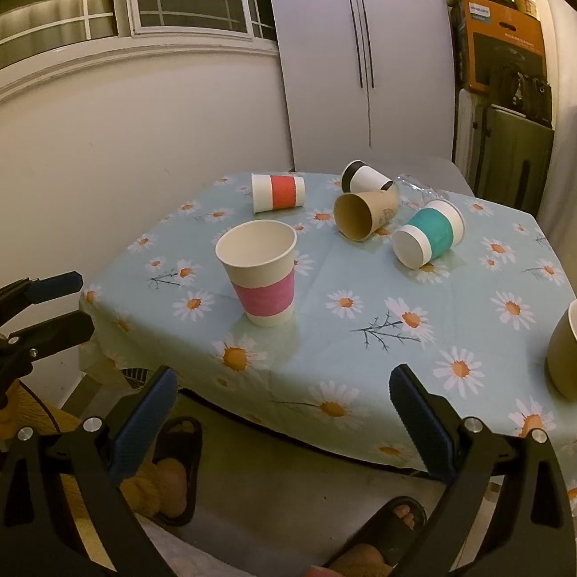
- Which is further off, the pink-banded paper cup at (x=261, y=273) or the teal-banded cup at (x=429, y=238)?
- the teal-banded cup
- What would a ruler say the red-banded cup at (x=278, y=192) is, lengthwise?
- approximately 9.2 cm
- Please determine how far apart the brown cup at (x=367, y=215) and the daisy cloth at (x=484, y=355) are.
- approximately 24.7 cm
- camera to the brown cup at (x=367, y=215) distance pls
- approximately 36.7 cm
